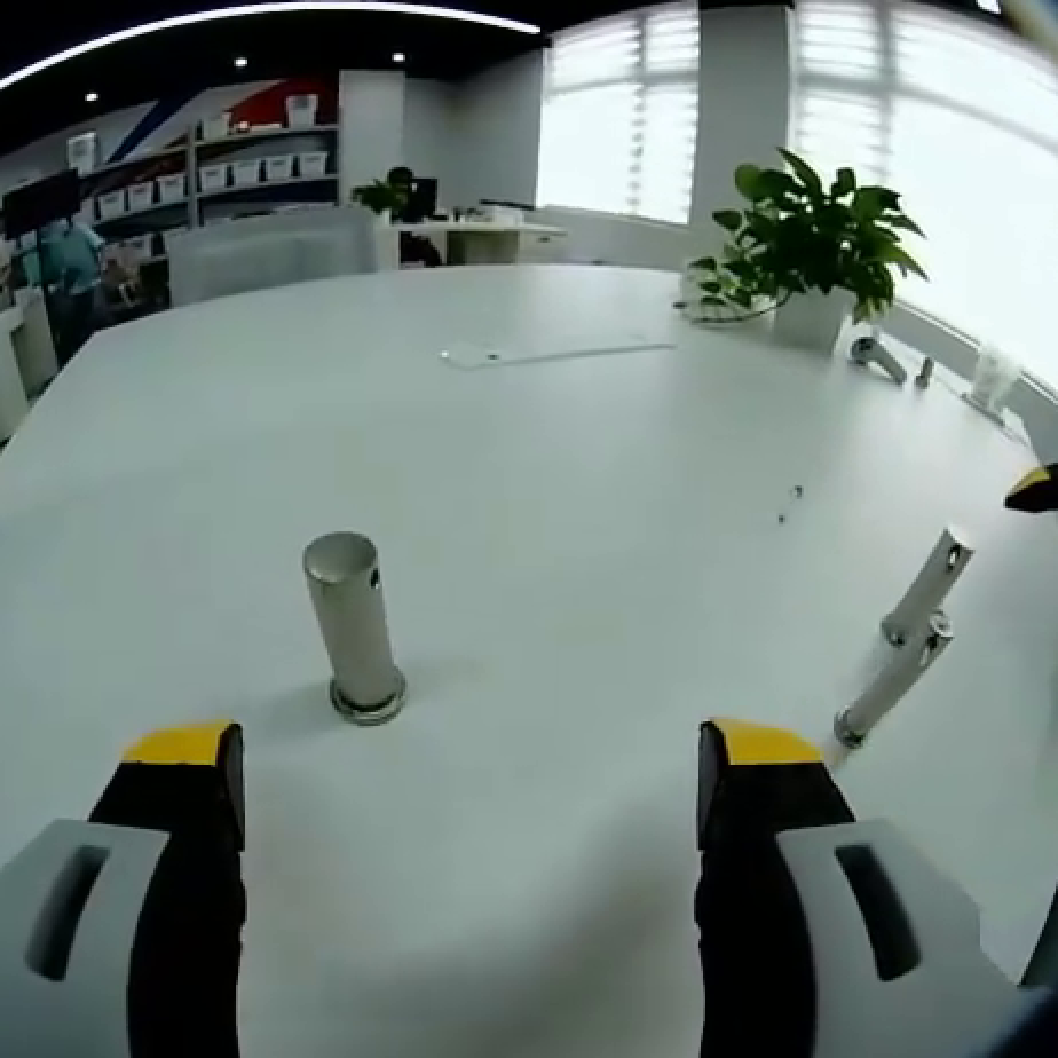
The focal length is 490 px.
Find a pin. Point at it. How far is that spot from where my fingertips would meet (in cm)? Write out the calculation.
Where the fingertips would meet: pixel (474, 747), depth ≈ 11.6 cm
Pin: pixel (356, 624), depth ≈ 12.5 cm
Forward = object depth - fingertip depth = 12.5 - 11.6 = 0.9 cm
Right of the fingertips ≈ -3.1 cm
Down from the fingertips ≈ -3.1 cm
Distance = sqrt(forward^2 + right^2 + down^2) = sqrt(0.9^2 + (-3.1)^2 + (-3.1)^2) = 4.5 cm
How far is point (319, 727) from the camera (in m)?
0.146
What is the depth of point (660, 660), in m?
0.170
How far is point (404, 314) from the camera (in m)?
0.569
